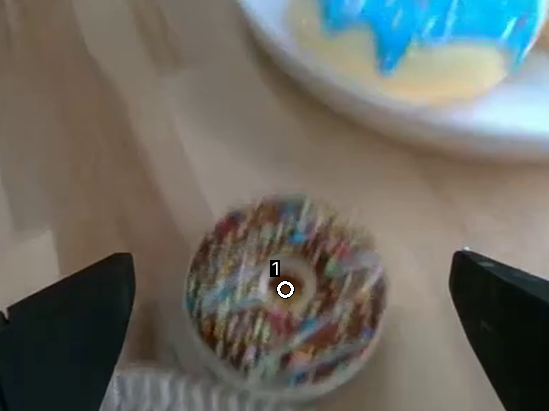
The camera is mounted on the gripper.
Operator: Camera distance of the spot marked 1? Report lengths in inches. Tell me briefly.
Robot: Looks like 4.2 in.
